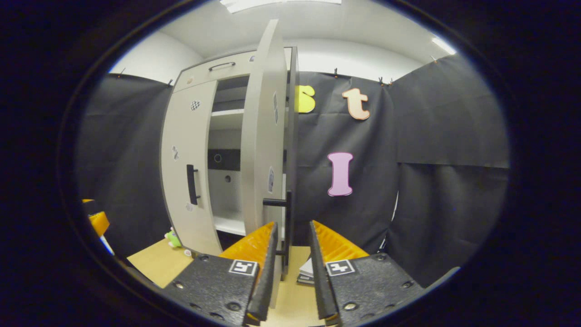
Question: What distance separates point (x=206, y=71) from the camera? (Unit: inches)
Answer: About 14.6 inches.

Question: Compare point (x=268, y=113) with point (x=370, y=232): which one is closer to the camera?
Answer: Point (x=268, y=113).

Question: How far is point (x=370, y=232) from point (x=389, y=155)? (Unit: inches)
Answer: About 26.2 inches.

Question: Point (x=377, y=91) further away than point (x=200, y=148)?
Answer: Yes.

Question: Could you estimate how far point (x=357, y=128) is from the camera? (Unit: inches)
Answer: About 33.6 inches.

